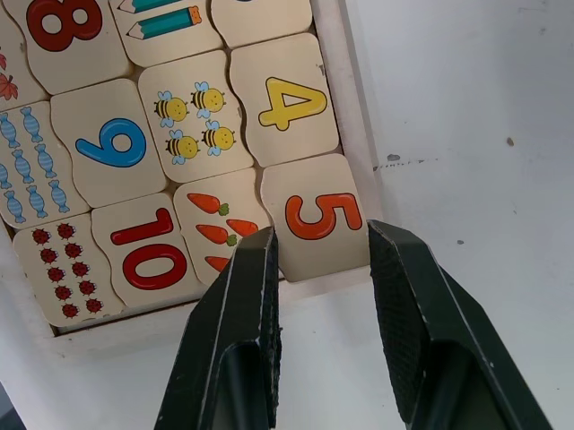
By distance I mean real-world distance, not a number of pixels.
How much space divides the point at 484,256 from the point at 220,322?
100mm

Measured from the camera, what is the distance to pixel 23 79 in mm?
102

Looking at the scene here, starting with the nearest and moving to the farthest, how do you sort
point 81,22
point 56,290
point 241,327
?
point 241,327
point 81,22
point 56,290

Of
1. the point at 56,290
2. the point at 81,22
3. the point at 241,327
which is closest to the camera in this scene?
the point at 241,327

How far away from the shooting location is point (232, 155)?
0.357ft

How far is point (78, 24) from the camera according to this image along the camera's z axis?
0.324ft

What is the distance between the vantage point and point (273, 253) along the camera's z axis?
0.297 feet

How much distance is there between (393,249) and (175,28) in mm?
86

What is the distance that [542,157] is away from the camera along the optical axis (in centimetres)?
11.5

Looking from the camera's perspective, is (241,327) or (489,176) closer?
(241,327)

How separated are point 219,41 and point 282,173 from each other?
42 millimetres

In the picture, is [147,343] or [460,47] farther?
[147,343]

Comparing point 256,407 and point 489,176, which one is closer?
point 256,407

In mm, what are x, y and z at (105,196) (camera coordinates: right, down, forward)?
(-58, -6, 111)

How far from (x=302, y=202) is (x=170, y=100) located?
0.164ft

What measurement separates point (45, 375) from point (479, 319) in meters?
0.148

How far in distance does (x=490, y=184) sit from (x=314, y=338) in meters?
0.081

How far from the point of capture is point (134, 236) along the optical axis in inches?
4.49

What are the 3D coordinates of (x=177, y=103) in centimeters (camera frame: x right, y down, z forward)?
(-3.3, -3.4, 10.5)

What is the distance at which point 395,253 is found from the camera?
7.7 cm

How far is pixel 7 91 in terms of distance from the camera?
10.3 centimetres

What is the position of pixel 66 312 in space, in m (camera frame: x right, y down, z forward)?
(-0.076, 0.033, 0.121)

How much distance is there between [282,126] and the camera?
10.7cm
